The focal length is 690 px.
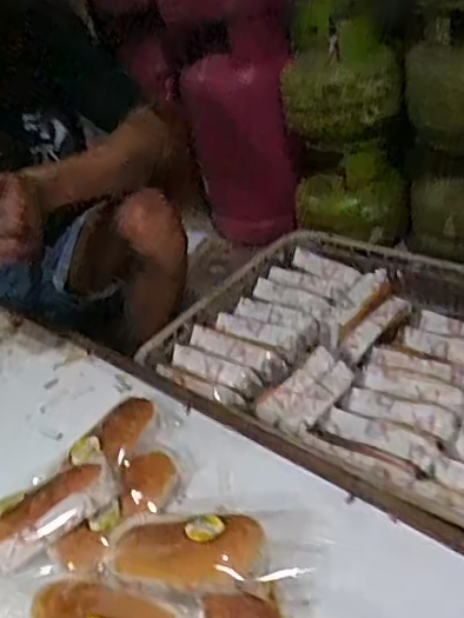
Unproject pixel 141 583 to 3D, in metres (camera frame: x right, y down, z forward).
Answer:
(-0.078, 0.240, 0.619)

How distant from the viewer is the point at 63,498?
67.7 cm

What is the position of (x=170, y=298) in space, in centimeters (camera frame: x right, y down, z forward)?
(-10.7, -1.9, 120.7)

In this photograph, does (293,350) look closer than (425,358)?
No

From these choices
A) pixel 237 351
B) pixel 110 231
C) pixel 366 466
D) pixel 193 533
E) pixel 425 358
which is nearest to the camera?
pixel 193 533

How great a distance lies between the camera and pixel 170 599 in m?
0.614

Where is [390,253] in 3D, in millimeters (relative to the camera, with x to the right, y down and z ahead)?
(261, -91, 1121)

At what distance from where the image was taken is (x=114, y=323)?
1228mm

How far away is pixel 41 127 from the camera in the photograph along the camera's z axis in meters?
1.135

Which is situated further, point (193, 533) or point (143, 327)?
point (143, 327)

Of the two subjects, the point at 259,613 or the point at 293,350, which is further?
the point at 293,350

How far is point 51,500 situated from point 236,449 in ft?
0.657

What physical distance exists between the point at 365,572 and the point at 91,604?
0.802 feet

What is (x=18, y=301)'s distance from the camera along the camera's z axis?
119.7cm

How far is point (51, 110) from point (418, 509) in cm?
82.0

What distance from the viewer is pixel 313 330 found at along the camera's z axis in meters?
1.042

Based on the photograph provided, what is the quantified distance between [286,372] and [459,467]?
320 mm

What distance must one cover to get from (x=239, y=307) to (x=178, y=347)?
125 millimetres

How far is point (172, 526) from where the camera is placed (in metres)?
0.627

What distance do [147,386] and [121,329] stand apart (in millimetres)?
338

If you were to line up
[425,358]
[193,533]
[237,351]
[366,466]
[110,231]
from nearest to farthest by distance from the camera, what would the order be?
[193,533]
[366,466]
[425,358]
[237,351]
[110,231]

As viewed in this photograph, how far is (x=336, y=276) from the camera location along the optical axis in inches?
44.42

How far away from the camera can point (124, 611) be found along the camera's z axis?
612mm
